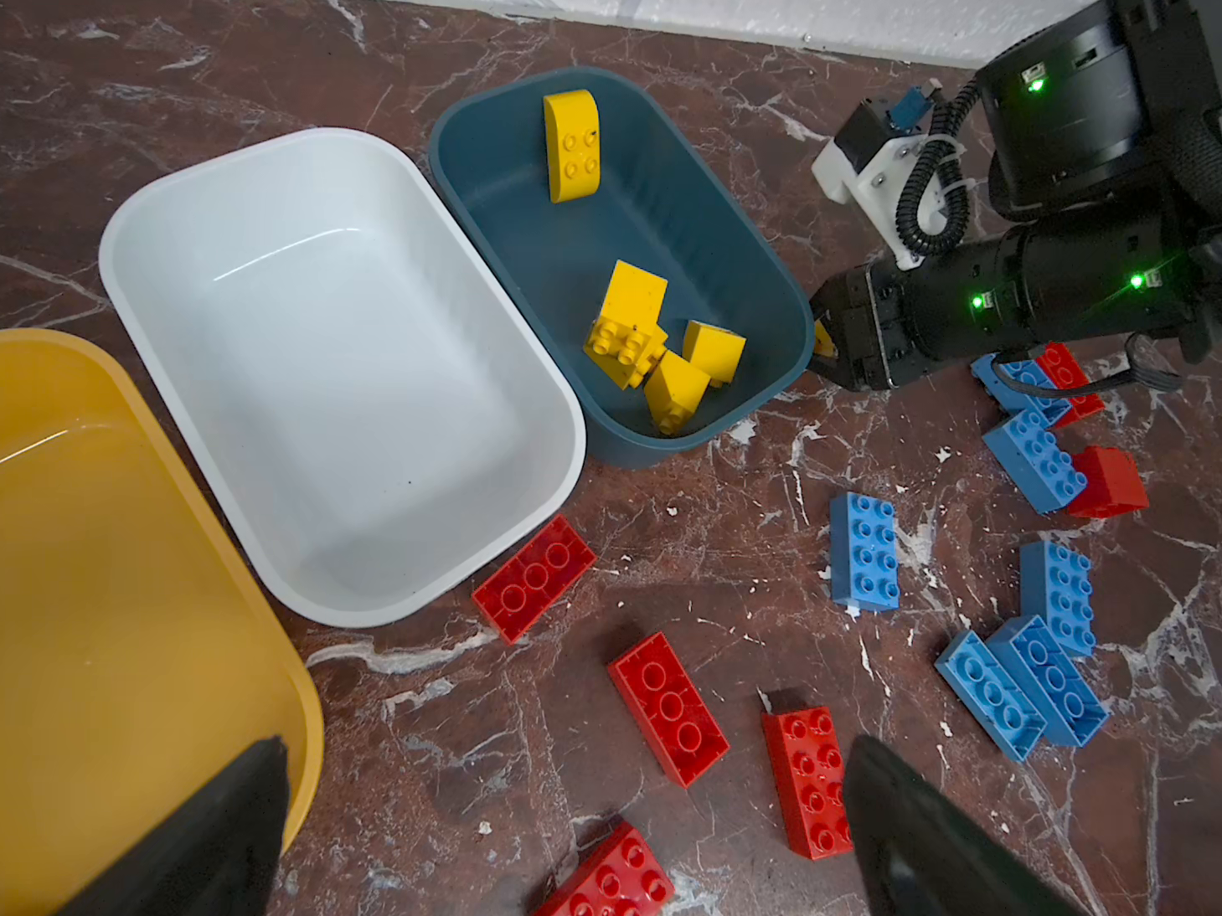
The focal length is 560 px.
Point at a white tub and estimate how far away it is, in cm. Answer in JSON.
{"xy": [363, 388], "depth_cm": 33.6}
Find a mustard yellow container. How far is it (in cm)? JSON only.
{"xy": [28, 654], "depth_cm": 25.9}
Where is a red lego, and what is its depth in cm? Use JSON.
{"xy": [665, 702], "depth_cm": 29.8}
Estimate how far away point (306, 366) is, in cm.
33.3
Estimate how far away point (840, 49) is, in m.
0.595
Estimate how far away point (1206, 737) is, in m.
0.373
